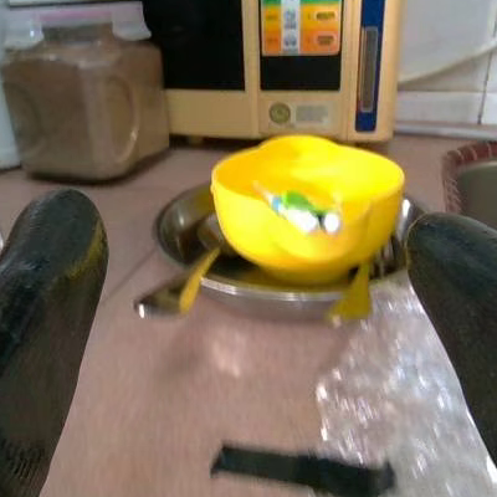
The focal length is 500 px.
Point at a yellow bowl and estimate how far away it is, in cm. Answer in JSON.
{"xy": [359, 182], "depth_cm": 31.3}
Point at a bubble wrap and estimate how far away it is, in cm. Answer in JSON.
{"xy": [393, 405], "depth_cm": 17.7}
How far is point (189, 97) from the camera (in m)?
0.48
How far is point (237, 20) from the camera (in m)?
0.44
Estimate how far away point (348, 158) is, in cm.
32.2
